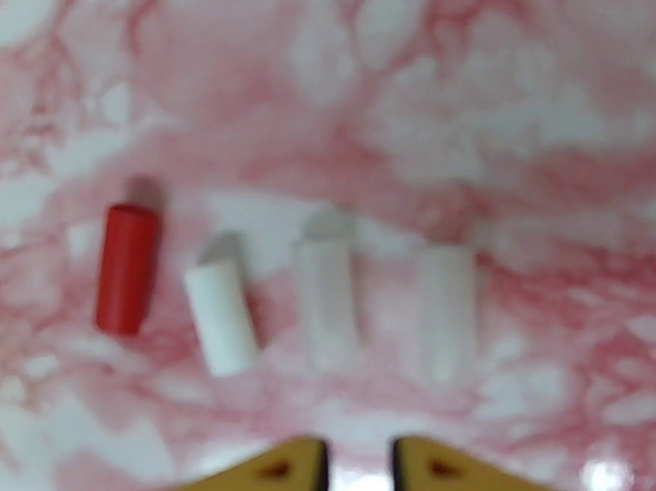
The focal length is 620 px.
[request] Sharing only one half of the picture, right or left, which half would mostly show the white cap at pixel [217, 301]? Answer in JSON.
[reply] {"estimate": "left"}
[request] With sorted(objs, key=lambda o: -o.x), would the red cap at pixel [130, 228] appear after or before a detection at the image's centre column? Answer in JSON.
[reply] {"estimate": "after"}
[request] Assuming grippers parked at each side edge of the image and the closer one picks things up, will the left gripper pick up the red cap at pixel [130, 228]? Answer in JSON.
[reply] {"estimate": "yes"}
